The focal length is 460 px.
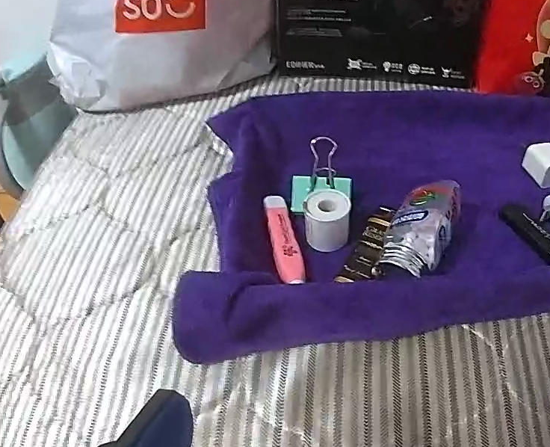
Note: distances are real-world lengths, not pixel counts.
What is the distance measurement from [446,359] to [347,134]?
0.702 ft

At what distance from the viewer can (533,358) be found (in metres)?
0.232

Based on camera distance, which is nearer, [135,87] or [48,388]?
[48,388]

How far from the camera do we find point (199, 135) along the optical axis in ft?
1.389

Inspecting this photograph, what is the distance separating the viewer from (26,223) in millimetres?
370

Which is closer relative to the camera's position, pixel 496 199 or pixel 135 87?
pixel 496 199

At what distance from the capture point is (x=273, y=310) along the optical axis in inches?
9.70

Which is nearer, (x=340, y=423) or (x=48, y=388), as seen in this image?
(x=340, y=423)

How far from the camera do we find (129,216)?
35.7cm

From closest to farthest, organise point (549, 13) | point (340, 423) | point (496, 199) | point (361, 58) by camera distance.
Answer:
point (340, 423) → point (496, 199) → point (549, 13) → point (361, 58)

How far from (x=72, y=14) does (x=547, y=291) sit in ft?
1.572

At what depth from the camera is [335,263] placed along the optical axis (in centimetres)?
29.5

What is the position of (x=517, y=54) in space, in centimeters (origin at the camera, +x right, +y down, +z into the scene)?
(23.4, -17.7, 39.4)

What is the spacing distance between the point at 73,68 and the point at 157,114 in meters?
0.110

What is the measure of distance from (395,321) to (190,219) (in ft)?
0.572

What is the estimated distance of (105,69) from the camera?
0.422 m

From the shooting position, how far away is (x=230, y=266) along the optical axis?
26.0 cm

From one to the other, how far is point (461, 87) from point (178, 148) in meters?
0.300

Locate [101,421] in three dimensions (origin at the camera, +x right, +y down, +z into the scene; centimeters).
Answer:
(-10.8, 11.1, 23.9)

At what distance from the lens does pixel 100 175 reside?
400 millimetres

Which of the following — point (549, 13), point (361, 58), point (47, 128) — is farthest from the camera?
point (47, 128)

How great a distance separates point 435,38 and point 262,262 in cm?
30.5

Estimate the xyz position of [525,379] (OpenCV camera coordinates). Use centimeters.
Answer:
(14.1, 9.0, 22.4)
